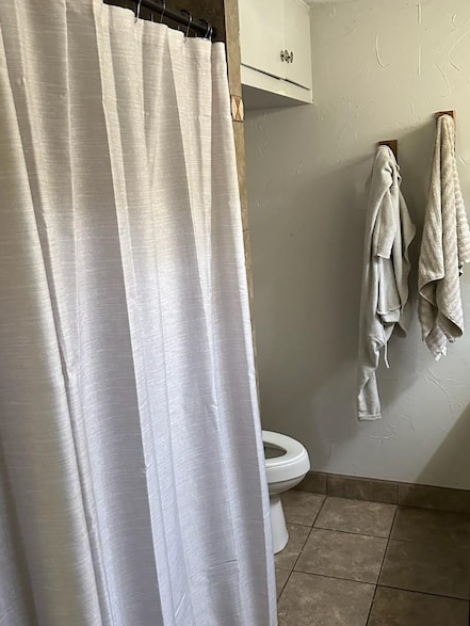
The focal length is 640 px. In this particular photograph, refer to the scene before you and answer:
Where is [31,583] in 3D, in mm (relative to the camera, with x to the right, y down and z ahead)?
(-369, 491, 1153)

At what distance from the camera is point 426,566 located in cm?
256

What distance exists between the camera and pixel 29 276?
3.39 ft

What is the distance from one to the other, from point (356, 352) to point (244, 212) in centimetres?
116

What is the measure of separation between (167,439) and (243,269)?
522 millimetres

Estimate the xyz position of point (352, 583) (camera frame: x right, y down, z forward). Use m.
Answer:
(0.45, 1.04, 2.48)

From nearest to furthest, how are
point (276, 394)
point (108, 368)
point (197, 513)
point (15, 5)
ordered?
point (15, 5) → point (108, 368) → point (197, 513) → point (276, 394)

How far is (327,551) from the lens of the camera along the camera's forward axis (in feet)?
8.85

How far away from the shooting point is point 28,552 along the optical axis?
3.72 ft

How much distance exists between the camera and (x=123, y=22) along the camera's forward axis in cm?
130

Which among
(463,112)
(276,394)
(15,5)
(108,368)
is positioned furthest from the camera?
(276,394)

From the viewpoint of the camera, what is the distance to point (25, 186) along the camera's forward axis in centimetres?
102

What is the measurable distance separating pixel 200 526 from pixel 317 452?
151cm

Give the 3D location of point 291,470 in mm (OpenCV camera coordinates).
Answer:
(223, 624, 2541)

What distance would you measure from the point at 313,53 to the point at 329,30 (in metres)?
0.11

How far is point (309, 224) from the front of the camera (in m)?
2.90

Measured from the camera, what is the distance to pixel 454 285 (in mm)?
2538

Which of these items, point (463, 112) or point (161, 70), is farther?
point (463, 112)

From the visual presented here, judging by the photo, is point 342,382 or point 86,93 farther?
point 342,382

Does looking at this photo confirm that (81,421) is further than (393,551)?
No

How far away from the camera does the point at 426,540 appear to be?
108 inches

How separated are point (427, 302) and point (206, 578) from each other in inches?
56.7

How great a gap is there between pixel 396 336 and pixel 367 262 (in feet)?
1.34
